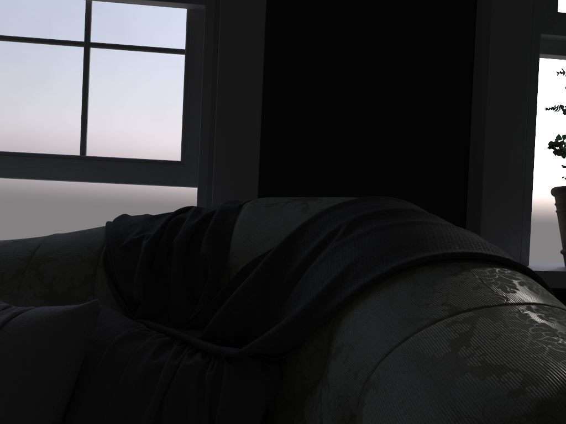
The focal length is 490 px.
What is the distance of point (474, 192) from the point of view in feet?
6.91

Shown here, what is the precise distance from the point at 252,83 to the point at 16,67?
0.94 m

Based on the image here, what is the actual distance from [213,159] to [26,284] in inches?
34.0

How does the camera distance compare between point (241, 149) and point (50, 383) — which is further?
point (241, 149)

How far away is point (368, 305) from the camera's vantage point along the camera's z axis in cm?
80

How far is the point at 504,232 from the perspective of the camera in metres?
2.05

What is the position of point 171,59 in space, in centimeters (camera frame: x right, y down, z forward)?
(-46, -66, 201)

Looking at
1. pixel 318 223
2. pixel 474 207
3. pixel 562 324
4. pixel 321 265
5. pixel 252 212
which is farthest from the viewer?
pixel 474 207

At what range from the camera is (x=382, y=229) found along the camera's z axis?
93 cm

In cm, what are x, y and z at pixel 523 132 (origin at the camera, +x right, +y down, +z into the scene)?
(100, -37, 205)

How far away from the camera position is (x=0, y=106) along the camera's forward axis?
1944 millimetres

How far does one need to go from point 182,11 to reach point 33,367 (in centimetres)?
155

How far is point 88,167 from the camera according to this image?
1.96 meters

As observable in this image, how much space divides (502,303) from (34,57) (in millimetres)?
1980

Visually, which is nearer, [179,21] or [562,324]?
[562,324]

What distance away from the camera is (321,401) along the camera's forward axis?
795mm

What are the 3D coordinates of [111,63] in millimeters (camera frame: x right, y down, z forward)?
(-692, -643, 1984)

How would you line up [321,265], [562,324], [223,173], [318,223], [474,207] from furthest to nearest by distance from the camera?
[474,207]
[223,173]
[318,223]
[321,265]
[562,324]

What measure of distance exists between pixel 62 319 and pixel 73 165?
109 cm

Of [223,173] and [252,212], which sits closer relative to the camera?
[252,212]

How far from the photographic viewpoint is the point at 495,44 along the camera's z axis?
203 cm

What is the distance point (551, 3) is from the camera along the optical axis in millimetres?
2083

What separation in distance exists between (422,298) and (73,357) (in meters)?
0.73
